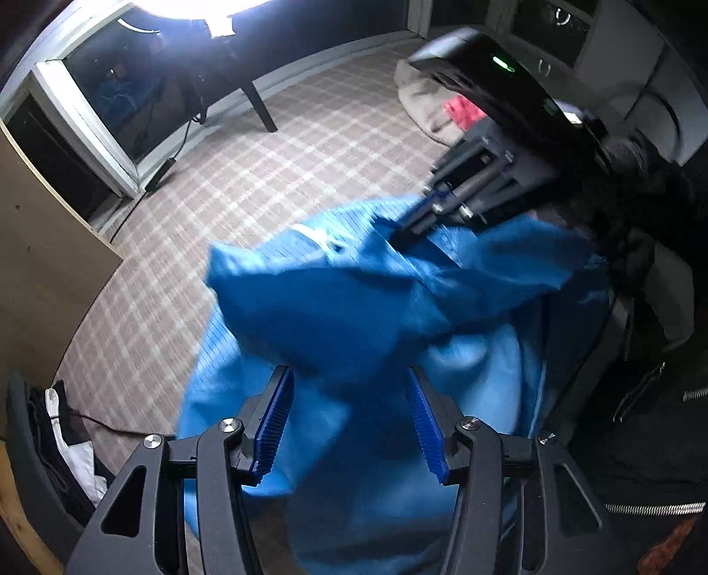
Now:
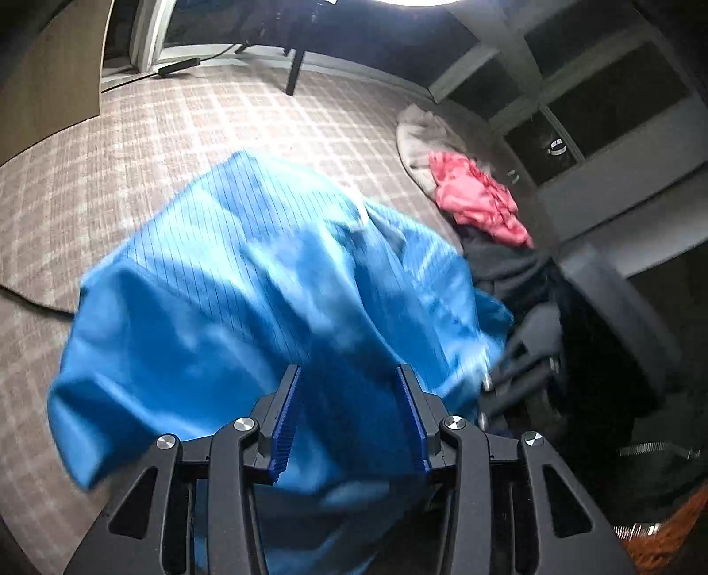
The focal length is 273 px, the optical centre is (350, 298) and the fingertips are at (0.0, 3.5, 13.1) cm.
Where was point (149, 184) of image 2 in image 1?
[196, 305]
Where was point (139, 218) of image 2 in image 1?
[203, 339]
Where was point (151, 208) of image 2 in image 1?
[207, 327]
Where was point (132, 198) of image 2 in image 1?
[189, 325]
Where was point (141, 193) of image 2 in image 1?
[194, 316]
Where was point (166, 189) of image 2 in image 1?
[211, 302]
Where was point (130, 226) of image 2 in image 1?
[199, 350]
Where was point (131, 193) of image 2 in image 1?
[186, 321]
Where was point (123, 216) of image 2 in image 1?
[190, 344]
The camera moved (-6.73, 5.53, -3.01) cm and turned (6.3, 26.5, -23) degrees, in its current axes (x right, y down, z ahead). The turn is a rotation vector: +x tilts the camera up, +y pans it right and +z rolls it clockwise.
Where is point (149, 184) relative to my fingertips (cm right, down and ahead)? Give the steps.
Match in image 1: (196, 305)
Lens distortion: too large to triangulate
Depth: about 20.0 cm
Right of the camera: about -20.1 cm
Down from the camera: about -11.5 cm
From the fingertips = (right, down, depth) - fingertips = (-20.1, -11.5, 20.0) - (0.0, 3.5, 13.1) = (-20.1, -15.0, 6.9) cm
Between the fingers? no
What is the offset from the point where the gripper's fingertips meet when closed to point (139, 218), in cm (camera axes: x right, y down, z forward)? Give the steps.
Match in image 1: (203, 339)
Lens distortion: too large to triangulate
Depth: about 18.9 cm
Right of the camera: about -19.7 cm
Down from the camera: about -7.5 cm
From the fingertips = (right, down, depth) - fingertips = (-19.7, -7.5, 18.9) - (0.0, 3.5, 13.1) = (-19.7, -11.0, 5.8) cm
Between the fingers? no
